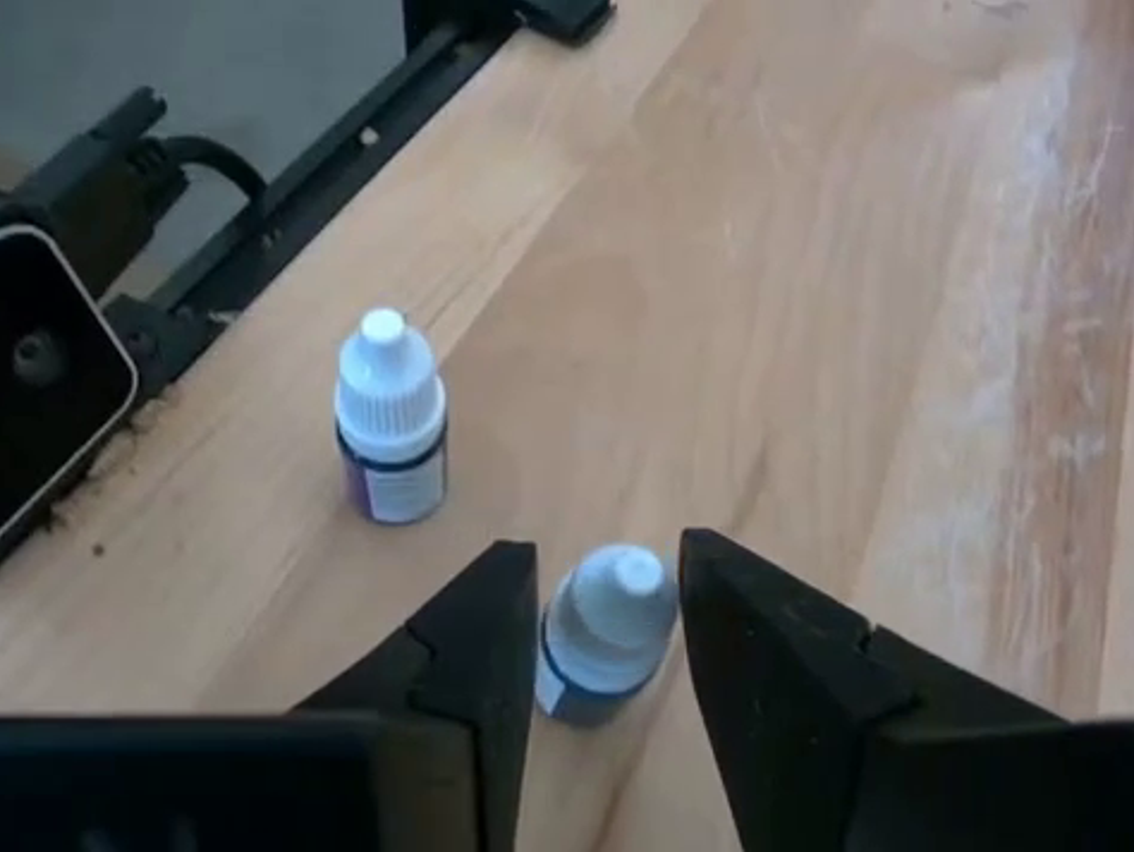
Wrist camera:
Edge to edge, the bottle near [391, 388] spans 0.017 m.
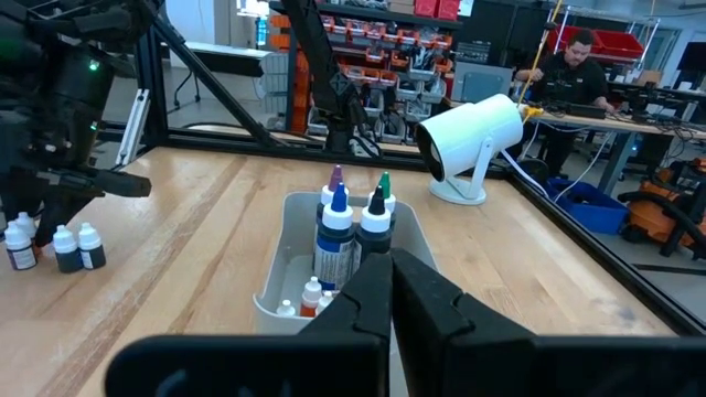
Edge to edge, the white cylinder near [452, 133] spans 0.082 m.
